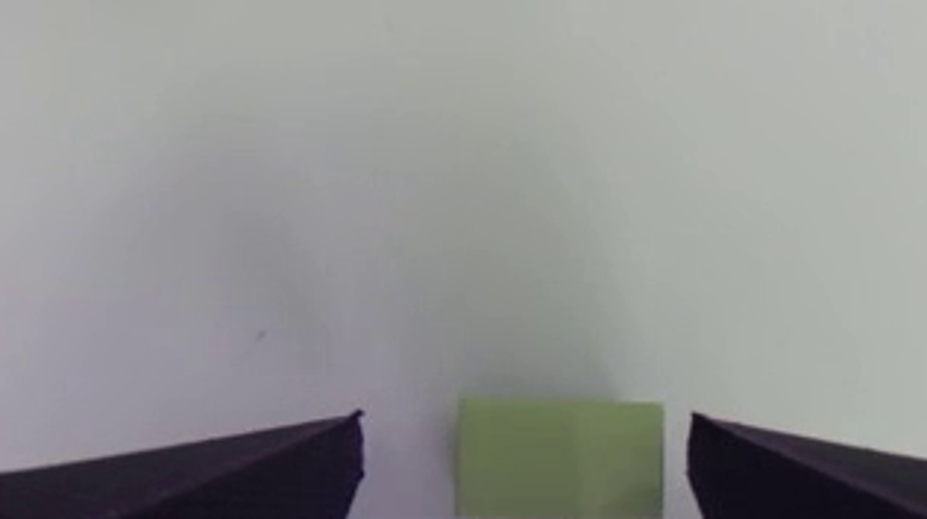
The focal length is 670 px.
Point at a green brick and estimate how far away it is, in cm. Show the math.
Position in the image: (561, 461)
Endpoints: (453, 473), (664, 473)
Size in pixels = 664 − 453 = 211 px
Actual size ≈ 3.2 cm
Depth = focal length × actual size / size in pixels = 670 × 3.2 / 211 = 10.2 cm
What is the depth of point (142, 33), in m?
0.155
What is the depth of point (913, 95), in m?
0.161
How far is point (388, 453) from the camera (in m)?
0.128
